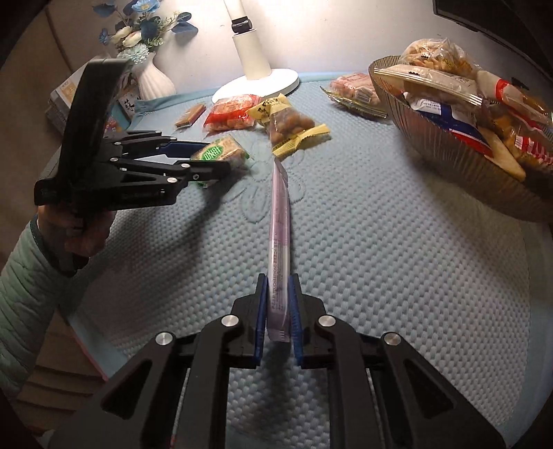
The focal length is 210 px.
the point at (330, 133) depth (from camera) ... 8.2 in
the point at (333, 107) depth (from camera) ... 9.3 in
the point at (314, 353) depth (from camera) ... 2.5 in
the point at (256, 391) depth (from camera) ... 4.0 in
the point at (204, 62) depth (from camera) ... 14.5 in
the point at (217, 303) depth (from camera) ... 5.5 in
